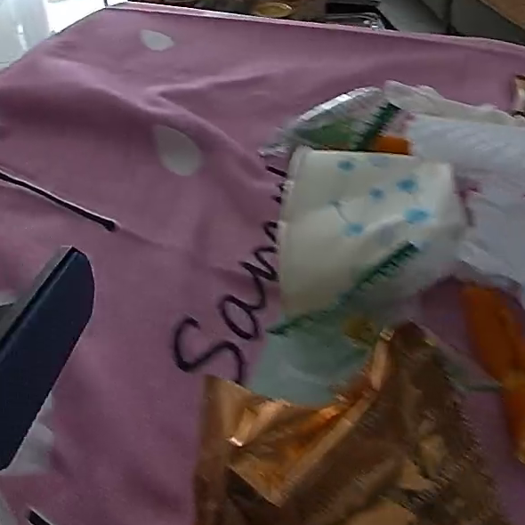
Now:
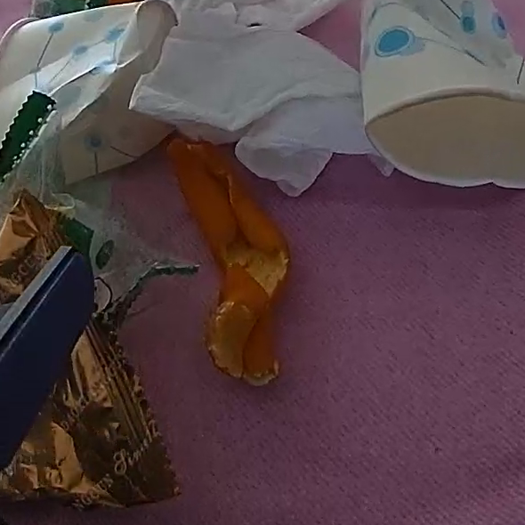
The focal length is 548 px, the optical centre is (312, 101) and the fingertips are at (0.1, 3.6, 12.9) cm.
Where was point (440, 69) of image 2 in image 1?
out of view
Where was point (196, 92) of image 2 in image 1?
[507, 255]
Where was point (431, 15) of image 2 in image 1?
out of view
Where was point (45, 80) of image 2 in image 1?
[352, 216]
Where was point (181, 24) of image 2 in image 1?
[482, 191]
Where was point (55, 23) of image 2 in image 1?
[343, 159]
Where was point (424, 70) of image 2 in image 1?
out of view
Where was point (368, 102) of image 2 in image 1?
out of view
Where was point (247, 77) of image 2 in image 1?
out of view
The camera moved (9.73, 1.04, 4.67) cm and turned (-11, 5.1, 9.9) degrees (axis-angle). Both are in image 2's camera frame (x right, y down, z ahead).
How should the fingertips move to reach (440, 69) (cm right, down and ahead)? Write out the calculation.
Match in image 1: out of view, so can't triangulate
Estimated depth ≈ 14.3 cm
Right of the camera = (x − centre x) × depth ÷ focal length = (440 − 312) × 14.3 ÷ 548 = 3.3 cm
Down from the camera = (y − centre y) × depth ÷ focal length = (69 − 101) × 14.3 ÷ 548 = -0.8 cm
From the fingertips = (right, down, depth) − fingertips = (3.3, -0.8, 14.3) − (0.1, 3.6, 12.9) = (3.2, -4.4, 1.4) cm
Between the fingers? no
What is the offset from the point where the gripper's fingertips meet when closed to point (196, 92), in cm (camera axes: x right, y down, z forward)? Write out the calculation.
Match in image 1: (507, 255)
Lens distortion: large, but it has little effect on this depth
Without the rotation = (507, 255) rotated by (11, -5.1, -9.9) degrees = (462, 114)
Disparity in x = 462 − 196 = 266 px
Pixels from centre = 462 − 312 = 150 px
Depth = (focal length × move right − pixels from centre × move ahead) ÷ disparity = (548 × 9.73 − 150 × 4.67) ÷ 266 = (5332.04 − 700.5) ÷ 266 = 4631.54 ÷ 266 = 17.4 cm
Right of the camera = (x − centre x) × depth ÷ focal length = (196 − 312) × 17.4 ÷ 548 = -3.7 cm
Down from the camera = (y − centre y) × depth ÷ focal length = (92 − 101) × 17.4 ÷ 548 = -0.3 cm
From the fingertips = (right, down, depth) − fingertips = (-3.7, -0.3, 17.4) − (0.1, 3.6, 12.9) = (-3.8, -3.9, 4.5) cm
Between the fingers? no
